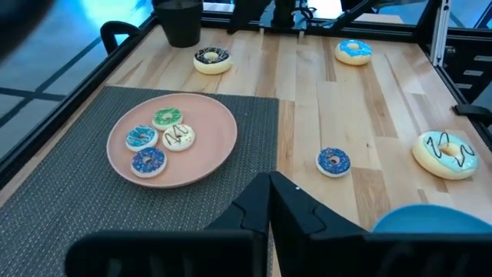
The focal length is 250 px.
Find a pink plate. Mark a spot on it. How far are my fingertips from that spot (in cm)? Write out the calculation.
Where the fingertips would meet: pixel (270, 184), depth ~ 11.0 cm
Pink plate: pixel (194, 162), depth ~ 37.0 cm
Ahead = object depth - fingertip depth = 37.0 - 11.0 = 26.0 cm
Right of the fingertips ~ -9.0 cm
Down from the fingertips ~ 1.3 cm
Distance = sqrt(ahead**2 + right**2 + down**2) = sqrt(26.0**2 + (-9.0)**2 + 1.3**2) = 27.5 cm
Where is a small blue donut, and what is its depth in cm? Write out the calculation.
Position in the image: (334, 161)
Edges: (317, 162), (350, 162)
Span in pixels = 350 - 317 = 33 px
True span ~ 4.8 cm
Depth = focal length * true span / span in pixels = 250 * 4.8 / 33 = 36.4 cm
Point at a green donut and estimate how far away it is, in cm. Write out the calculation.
Position in the image: (167, 116)
Edges: (152, 124), (179, 112)
Span in pixels = sqrt((179 - 152)**2 + (124 - 112)**2) = 30 px
True span ~ 4.9 cm
Depth = focal length * true span / span in pixels = 250 * 4.9 / 30 = 40.8 cm
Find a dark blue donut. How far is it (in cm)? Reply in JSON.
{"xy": [151, 153], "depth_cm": 36.3}
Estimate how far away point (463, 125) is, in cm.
44.5
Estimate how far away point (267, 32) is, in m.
0.691
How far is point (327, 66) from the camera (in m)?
0.574
